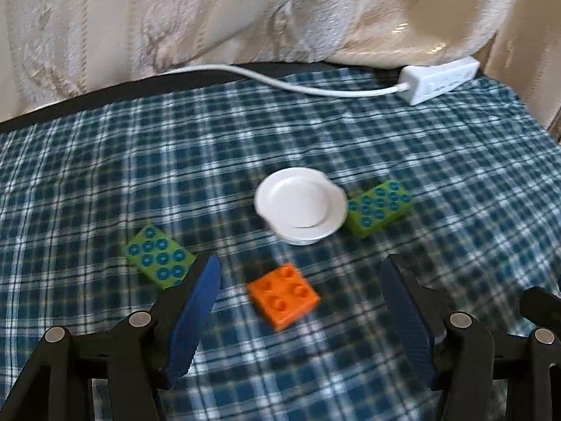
### Verify: width of the small green brick at <371, 211> > 2 centimeters?
A) No
B) Yes
B)

### How far away from the viewer does the blue plaid cloth at <315, 413> sit?
A) 10.2 centimeters
B) 7.2 centimeters
C) 14.4 centimeters
C)

### In this picture, how far from the camera is the small green brick at <371, 211>?
A) 46.3 centimeters
B) 23.5 centimeters
B)

